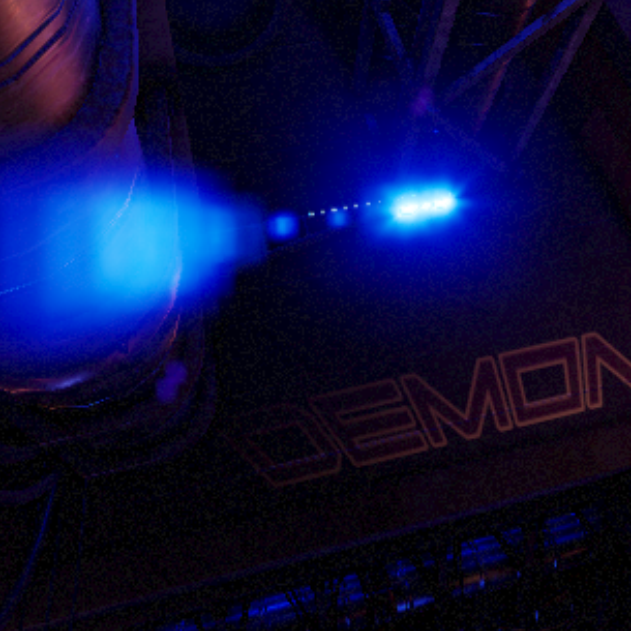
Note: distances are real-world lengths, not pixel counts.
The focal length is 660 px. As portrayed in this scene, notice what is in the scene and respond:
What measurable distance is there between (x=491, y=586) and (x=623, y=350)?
4990 mm

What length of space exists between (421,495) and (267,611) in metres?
4.57

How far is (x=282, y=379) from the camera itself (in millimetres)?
8954

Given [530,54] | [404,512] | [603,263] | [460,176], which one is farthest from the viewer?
[530,54]

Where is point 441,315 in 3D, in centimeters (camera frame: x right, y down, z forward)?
(179, -6, 946)

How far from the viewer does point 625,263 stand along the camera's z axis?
9969 mm

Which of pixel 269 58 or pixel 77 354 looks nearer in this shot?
pixel 77 354

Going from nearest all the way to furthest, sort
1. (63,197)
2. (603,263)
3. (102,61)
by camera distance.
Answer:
1. (102,61)
2. (63,197)
3. (603,263)

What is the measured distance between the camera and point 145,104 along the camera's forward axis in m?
4.63

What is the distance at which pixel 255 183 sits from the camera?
10417 mm

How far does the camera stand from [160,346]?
5.54 m

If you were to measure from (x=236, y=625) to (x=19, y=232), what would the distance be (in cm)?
974

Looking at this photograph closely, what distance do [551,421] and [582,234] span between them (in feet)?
10.2

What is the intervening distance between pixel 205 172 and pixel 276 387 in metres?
3.81

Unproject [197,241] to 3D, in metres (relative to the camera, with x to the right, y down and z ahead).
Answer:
(-1.17, -0.77, 6.51)

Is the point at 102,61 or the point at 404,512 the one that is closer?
the point at 102,61

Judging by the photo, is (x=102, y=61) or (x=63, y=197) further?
(x=63, y=197)

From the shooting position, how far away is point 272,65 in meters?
11.7

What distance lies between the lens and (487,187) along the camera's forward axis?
1055 cm

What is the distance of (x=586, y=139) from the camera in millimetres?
10748

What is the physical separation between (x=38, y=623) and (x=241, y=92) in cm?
829

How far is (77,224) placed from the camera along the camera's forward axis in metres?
3.42

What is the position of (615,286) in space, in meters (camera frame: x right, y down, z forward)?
(4.42, -0.49, 9.78)
